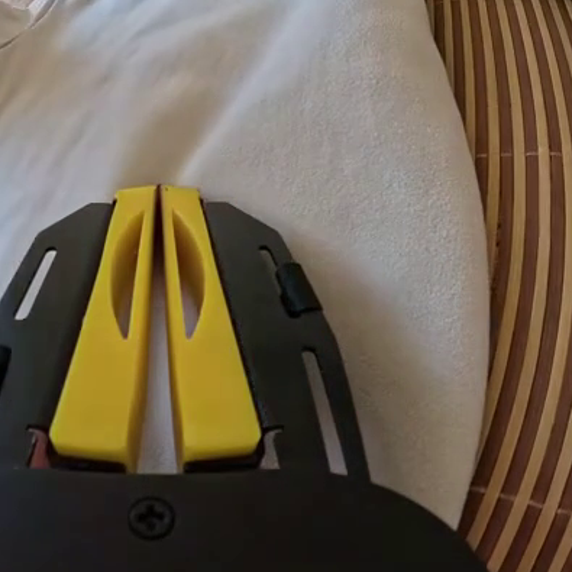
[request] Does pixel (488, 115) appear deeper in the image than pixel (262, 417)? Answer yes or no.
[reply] yes
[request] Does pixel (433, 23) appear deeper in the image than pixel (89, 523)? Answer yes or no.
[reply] yes
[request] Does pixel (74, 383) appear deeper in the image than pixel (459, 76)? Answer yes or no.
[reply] no
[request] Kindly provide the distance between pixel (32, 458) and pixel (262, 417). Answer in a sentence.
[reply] They're about 1.5 in apart.
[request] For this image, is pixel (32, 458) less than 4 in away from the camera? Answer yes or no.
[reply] yes
